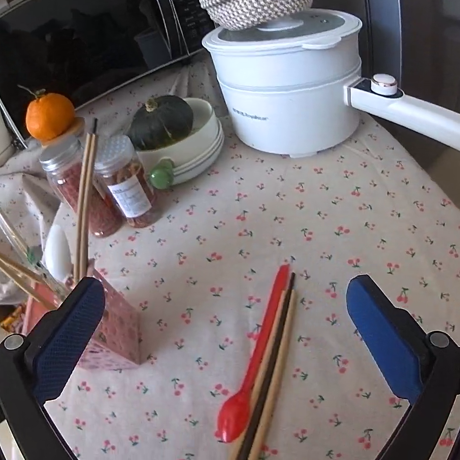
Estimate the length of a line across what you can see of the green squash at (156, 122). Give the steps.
Real size ≈ 9.9 cm
Endpoints: (129, 129), (193, 114)
Size in pixels = √((193 − 129)² + (129 − 114)²) = 66 px
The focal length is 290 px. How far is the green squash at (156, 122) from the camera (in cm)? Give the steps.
Distance from the camera = focal length × real size / size in pixels = 290 × 9.9 / 66 = 43.5 cm
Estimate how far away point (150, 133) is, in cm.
40.1
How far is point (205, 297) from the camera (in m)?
0.297
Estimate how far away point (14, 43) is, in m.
0.354
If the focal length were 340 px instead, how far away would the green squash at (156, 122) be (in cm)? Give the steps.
Distance from the camera = focal length × real size / size in pixels = 340 × 9.9 / 66 = 51.0 cm
